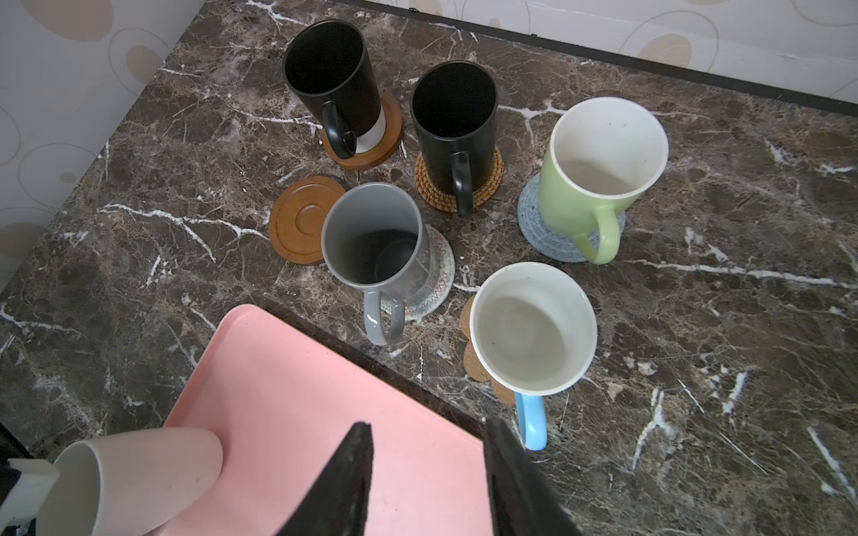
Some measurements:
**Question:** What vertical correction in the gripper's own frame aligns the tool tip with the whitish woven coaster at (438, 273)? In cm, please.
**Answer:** Down: 6.8 centimeters.

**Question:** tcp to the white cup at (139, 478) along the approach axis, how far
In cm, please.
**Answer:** 8.3 centimeters.

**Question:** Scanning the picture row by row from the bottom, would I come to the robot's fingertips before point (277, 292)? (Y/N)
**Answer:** Y.

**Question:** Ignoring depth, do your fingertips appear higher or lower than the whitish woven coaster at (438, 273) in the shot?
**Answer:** Lower.

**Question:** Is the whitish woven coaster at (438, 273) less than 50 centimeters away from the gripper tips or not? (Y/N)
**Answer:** Y.

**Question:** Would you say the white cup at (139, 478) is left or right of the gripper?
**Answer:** Left.

